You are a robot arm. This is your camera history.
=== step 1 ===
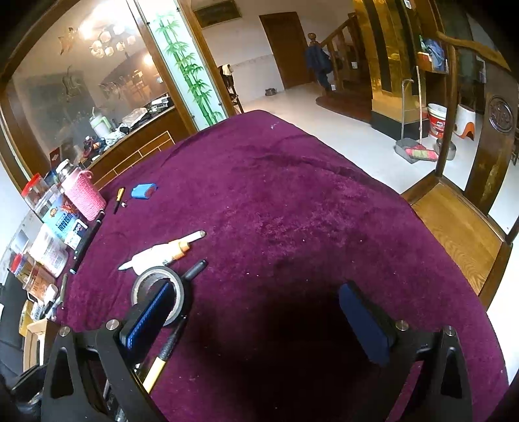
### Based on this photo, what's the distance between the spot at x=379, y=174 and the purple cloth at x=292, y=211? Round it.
I'd say 138 cm.

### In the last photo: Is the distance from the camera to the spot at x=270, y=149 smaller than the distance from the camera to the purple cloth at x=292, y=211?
no

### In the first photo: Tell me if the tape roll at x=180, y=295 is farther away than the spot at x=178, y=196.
no

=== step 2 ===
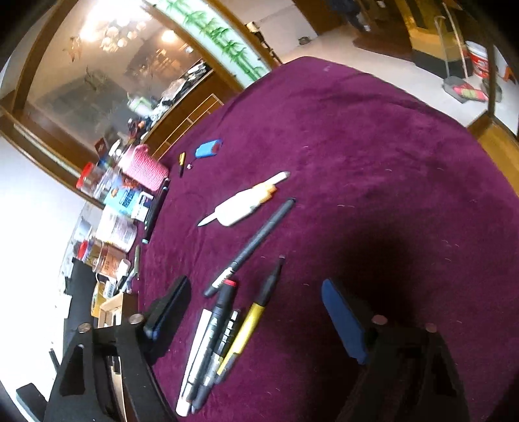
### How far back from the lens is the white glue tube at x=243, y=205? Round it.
Somewhere near 21 cm.

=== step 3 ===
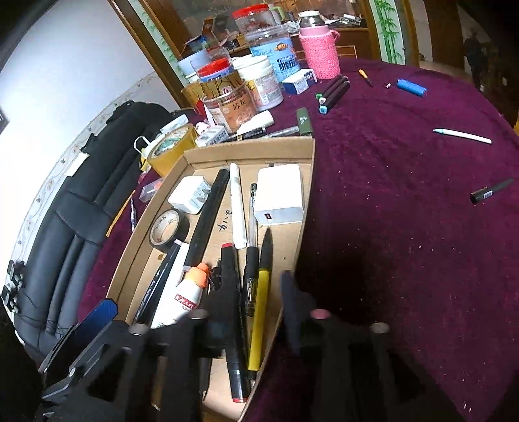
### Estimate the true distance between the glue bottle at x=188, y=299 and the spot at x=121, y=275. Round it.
12 cm or so.

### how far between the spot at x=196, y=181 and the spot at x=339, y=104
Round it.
About 28 cm apart.

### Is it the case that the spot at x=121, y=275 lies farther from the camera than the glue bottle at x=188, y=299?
yes

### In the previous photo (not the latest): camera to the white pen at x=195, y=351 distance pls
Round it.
It's roughly 17 cm from the lens.

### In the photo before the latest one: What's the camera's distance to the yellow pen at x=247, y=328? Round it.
Its depth is about 16 cm.

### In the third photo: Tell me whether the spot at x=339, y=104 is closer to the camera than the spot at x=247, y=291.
no

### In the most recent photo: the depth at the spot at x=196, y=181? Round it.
Looks like 24 cm.

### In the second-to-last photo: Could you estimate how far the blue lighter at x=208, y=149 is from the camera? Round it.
37 cm.

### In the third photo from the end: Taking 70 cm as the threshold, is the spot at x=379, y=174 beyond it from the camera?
yes

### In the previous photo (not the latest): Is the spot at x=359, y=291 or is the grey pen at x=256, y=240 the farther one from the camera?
The farther one is the grey pen at x=256, y=240.

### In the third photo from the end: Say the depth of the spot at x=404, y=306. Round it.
It's 10 cm away.

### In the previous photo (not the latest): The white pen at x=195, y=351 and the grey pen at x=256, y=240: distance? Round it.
About 13 cm, straight-line.

